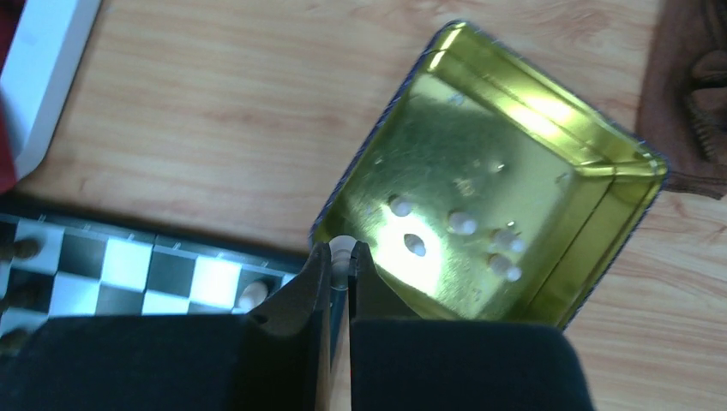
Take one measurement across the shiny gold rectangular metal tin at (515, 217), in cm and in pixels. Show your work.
Actual size ~ 17.7 cm
Edges: (379, 123), (600, 275)
Size in pixels = sqrt((600 - 379)**2 + (275 - 123)**2) = 268 px
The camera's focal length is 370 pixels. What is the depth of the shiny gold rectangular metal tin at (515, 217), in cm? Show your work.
Distance = focal length * actual size / size in pixels = 370 * 17.7 / 268 = 24.4 cm
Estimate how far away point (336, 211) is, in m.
0.273
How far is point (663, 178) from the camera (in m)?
0.224
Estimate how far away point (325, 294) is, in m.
0.091
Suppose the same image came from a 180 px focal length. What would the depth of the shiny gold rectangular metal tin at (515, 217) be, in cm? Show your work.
Distance = focal length * actual size / size in pixels = 180 * 17.7 / 268 = 11.9 cm
